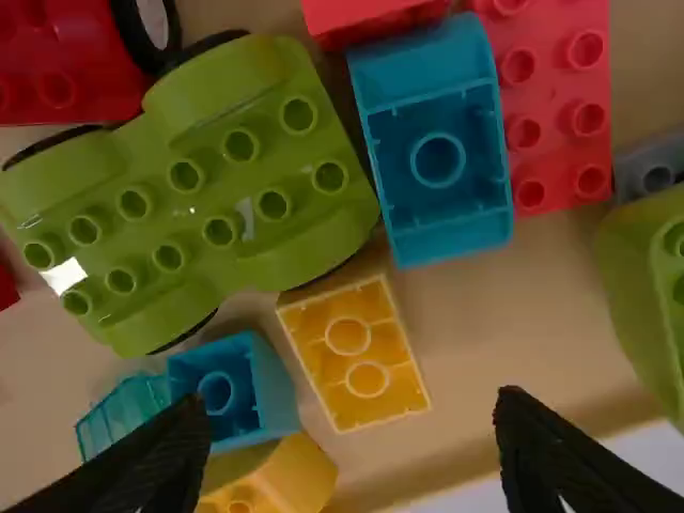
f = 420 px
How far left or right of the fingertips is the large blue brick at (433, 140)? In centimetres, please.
Around 2.1 centimetres to the right.
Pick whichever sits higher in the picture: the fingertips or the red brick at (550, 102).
In the picture, the red brick at (550, 102) appears higher than the fingertips.
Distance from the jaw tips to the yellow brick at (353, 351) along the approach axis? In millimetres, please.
Roughly 29 millimetres.
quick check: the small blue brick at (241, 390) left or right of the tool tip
The answer is left.
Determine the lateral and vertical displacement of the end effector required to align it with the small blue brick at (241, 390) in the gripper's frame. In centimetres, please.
It's 3.6 centimetres to the left and 2.4 centimetres down.
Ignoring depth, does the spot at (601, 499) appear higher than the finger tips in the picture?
No.
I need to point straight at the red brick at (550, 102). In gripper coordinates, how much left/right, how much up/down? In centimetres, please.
In the gripper's frame, pointing the fingers straight at the red brick at (550, 102) calls for a shift of 5.1 centimetres to the right and 6.2 centimetres up.
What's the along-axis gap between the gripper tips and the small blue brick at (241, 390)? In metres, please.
Around 0.032 metres to go.
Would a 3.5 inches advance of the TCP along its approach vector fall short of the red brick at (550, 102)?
No.
